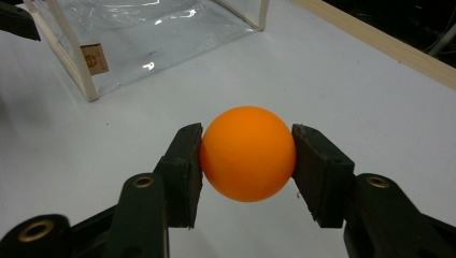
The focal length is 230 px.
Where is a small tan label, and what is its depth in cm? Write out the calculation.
Location: (93, 51)
Endpoints: (90, 45), (99, 72)
Span in the image = √((99 - 90)² + (72 - 45)²) = 28 px
Actual span ≈ 2.7 cm
Depth = focal length · actual span / span in the image = 230 · 2.7 / 28 = 22.2 cm
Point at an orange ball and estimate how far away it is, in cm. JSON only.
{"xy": [247, 153], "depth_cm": 7.0}
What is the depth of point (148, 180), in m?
0.063
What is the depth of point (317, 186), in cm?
7.2
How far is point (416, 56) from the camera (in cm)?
36.4
